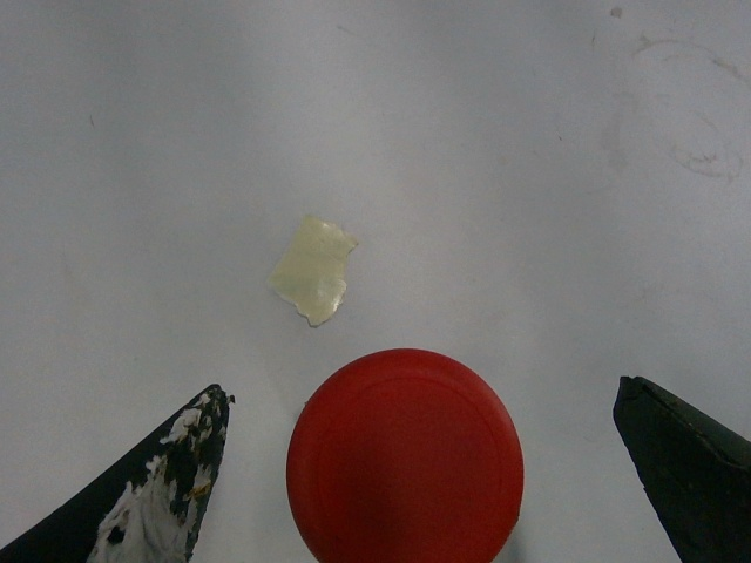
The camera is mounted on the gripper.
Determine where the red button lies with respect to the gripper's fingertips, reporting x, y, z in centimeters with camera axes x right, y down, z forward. (-0.6, 0.2, -2.7)
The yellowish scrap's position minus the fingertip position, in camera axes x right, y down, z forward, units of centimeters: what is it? (-3.1, -3.1, 5.1)
